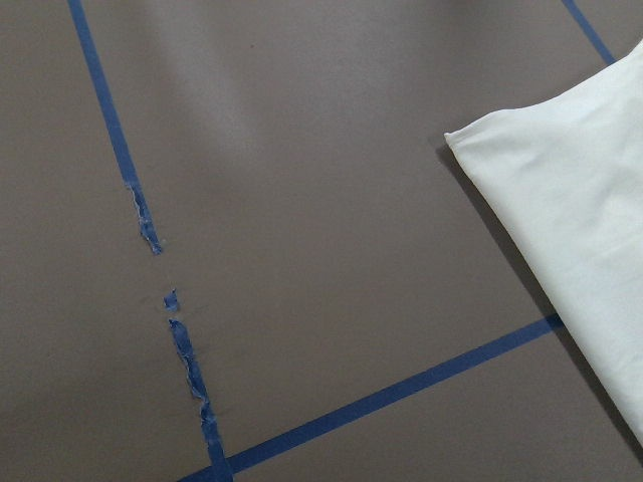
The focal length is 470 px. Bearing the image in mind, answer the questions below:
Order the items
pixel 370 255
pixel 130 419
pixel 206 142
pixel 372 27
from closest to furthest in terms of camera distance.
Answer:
pixel 130 419 < pixel 370 255 < pixel 206 142 < pixel 372 27

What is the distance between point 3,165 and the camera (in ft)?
1.086

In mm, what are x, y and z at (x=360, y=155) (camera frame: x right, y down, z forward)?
(28, -66, 348)

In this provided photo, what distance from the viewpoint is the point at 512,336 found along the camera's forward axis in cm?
31.0

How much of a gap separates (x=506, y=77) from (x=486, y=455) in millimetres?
284

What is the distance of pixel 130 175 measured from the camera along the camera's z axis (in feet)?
1.096

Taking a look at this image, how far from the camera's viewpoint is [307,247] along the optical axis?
0.323 meters

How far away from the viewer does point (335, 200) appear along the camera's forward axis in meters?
0.336

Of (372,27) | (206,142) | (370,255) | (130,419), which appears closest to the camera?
(130,419)

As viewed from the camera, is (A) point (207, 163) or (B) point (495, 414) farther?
(A) point (207, 163)

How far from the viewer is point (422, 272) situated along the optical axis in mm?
321

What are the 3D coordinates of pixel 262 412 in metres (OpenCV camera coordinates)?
(-0.036, 0.104, 0.288)

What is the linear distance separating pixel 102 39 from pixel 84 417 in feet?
0.927

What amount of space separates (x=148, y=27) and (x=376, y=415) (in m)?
0.341

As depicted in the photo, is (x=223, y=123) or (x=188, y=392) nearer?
(x=188, y=392)

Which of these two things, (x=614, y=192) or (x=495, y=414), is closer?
(x=495, y=414)

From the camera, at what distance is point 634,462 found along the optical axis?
0.948ft

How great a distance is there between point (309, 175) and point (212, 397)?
0.165 meters

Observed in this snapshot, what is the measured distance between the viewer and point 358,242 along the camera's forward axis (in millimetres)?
326

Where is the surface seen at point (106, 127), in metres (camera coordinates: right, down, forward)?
(-0.159, -0.086, 0.345)

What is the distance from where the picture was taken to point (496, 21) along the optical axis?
0.396 meters

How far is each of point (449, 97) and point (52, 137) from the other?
30.1 centimetres

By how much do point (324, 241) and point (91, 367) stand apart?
168mm
